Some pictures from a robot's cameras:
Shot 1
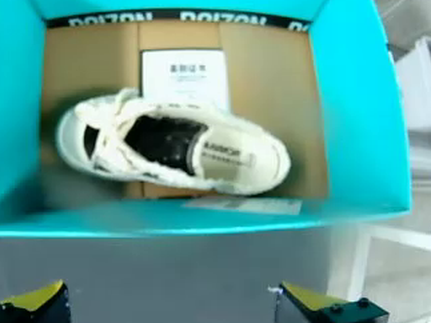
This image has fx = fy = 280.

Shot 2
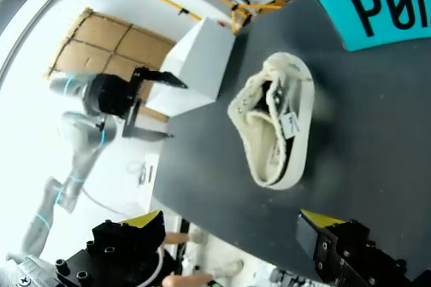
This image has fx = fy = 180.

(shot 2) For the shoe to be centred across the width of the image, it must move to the left.
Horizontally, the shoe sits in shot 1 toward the left.
